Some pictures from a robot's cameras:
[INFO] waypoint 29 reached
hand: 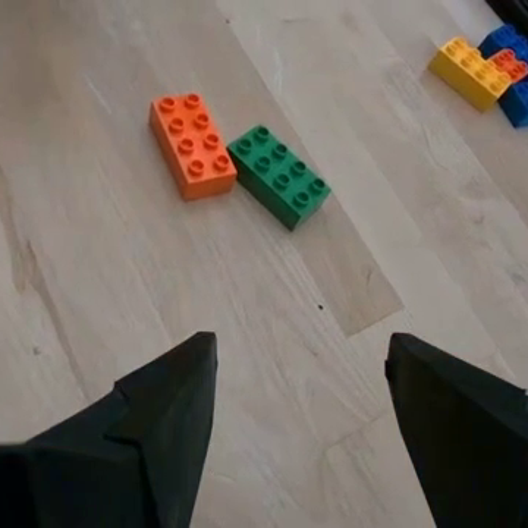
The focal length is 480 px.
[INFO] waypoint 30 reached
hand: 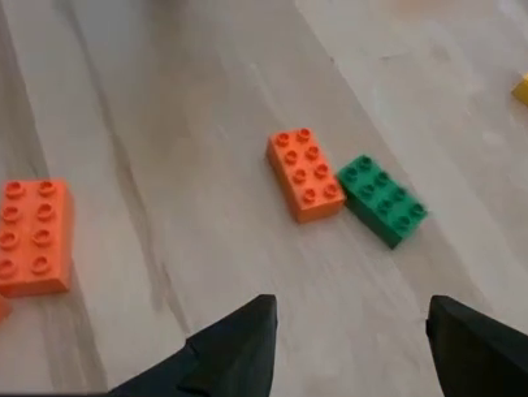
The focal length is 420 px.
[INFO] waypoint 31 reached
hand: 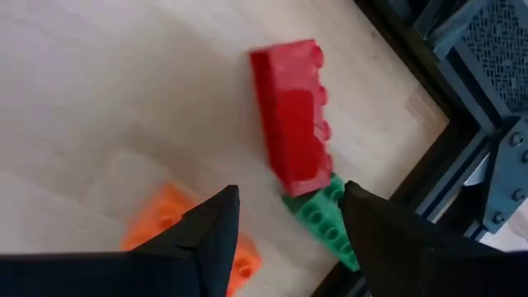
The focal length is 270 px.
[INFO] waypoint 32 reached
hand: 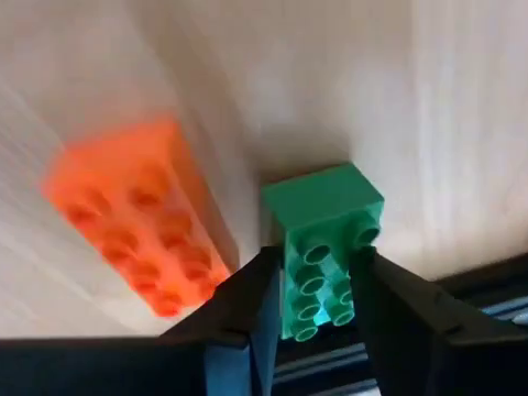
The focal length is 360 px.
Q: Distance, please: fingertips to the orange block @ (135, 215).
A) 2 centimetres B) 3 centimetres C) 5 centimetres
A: C
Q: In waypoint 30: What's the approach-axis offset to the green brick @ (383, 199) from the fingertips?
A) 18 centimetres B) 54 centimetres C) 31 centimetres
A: A
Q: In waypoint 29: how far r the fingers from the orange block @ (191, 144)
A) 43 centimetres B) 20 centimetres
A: B
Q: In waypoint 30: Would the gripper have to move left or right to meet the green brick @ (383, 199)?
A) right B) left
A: A
